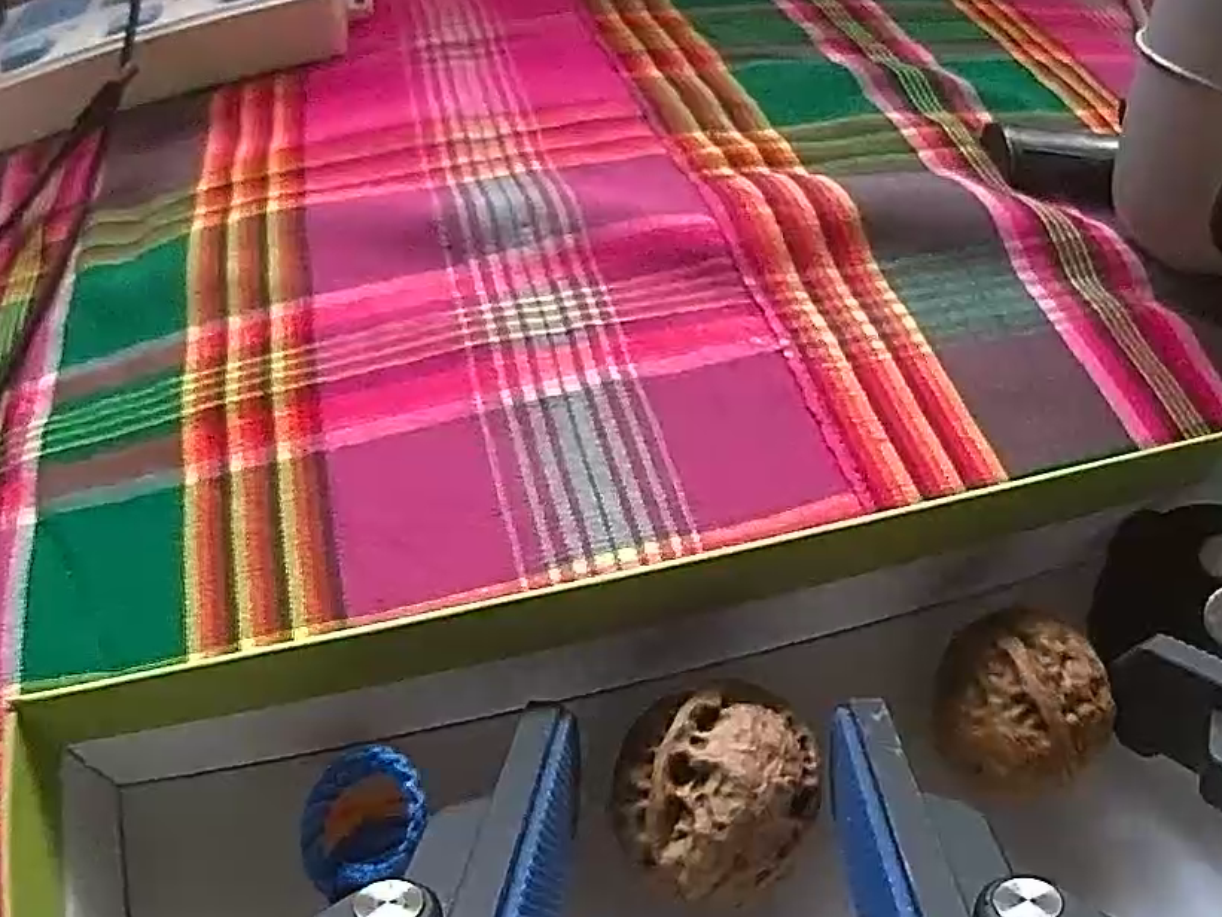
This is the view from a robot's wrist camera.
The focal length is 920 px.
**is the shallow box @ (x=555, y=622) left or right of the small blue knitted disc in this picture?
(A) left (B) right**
B

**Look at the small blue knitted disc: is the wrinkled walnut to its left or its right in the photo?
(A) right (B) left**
A

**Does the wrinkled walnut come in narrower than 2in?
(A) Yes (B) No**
A

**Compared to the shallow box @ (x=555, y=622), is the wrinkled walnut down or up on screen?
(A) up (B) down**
B

